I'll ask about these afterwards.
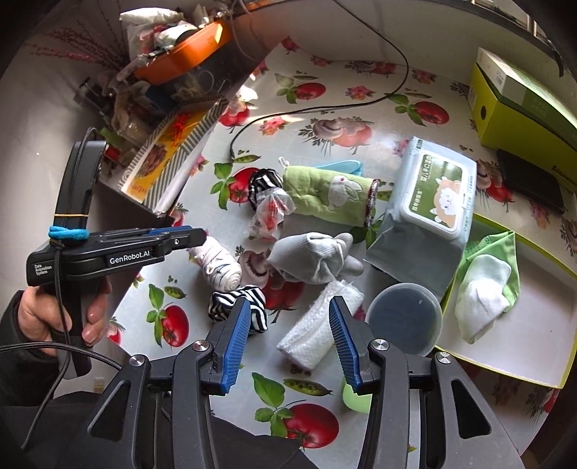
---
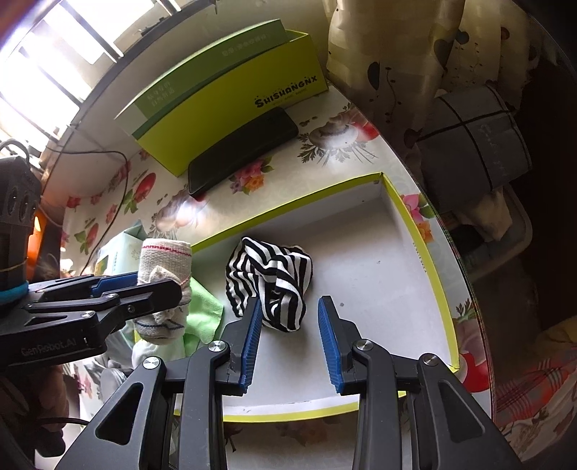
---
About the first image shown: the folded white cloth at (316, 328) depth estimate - 21.5 centimetres
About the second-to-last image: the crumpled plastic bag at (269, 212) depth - 25.9 centimetres
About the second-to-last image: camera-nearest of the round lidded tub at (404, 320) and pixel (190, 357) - pixel (190, 357)
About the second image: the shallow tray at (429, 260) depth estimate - 12.1 centimetres
